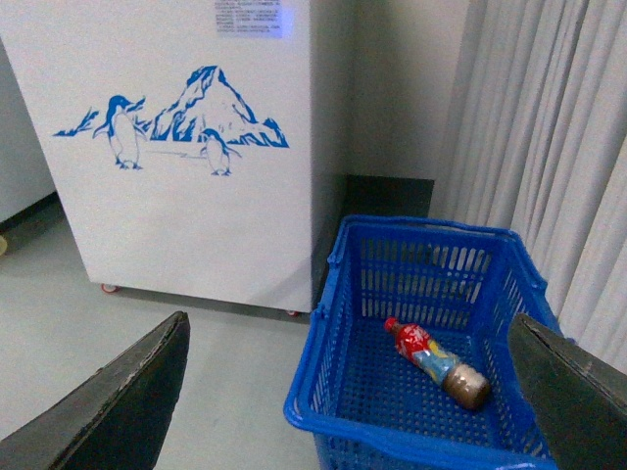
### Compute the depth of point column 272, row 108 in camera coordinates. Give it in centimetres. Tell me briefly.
In this image, the depth of point column 272, row 108 is roughly 59.0cm.

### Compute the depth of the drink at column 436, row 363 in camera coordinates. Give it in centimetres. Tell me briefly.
In this image, the depth of the drink at column 436, row 363 is roughly 67.4cm.

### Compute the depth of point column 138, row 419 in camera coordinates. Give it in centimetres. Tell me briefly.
In this image, the depth of point column 138, row 419 is roughly 7.7cm.

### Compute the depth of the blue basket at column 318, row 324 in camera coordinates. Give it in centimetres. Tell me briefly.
In this image, the depth of the blue basket at column 318, row 324 is roughly 51.6cm.

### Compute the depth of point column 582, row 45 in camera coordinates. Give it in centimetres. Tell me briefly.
In this image, the depth of point column 582, row 45 is roughly 47.5cm.

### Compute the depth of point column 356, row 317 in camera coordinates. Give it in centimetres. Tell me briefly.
In this image, the depth of point column 356, row 317 is roughly 80.0cm.

